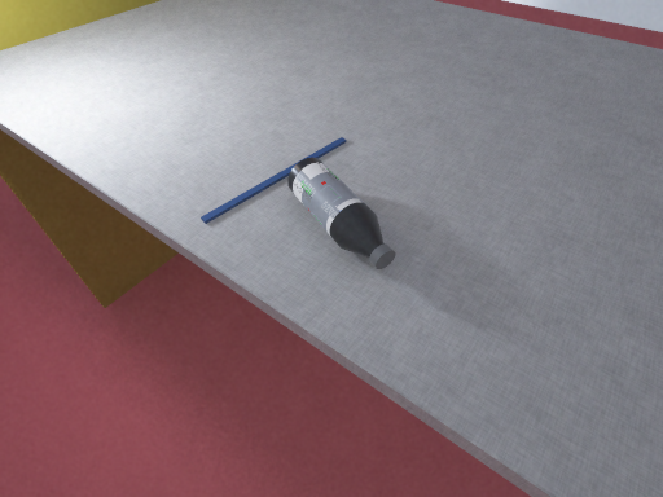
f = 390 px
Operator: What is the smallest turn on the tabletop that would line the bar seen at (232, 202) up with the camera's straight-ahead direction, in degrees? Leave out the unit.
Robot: 45
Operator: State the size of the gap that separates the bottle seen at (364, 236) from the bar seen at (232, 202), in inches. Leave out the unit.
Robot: 1.9
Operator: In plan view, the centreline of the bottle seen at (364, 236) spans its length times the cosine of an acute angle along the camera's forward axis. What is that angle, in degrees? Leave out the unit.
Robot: 32
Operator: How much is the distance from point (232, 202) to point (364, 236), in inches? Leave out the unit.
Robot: 8.7
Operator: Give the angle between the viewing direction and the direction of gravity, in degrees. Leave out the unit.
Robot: 42
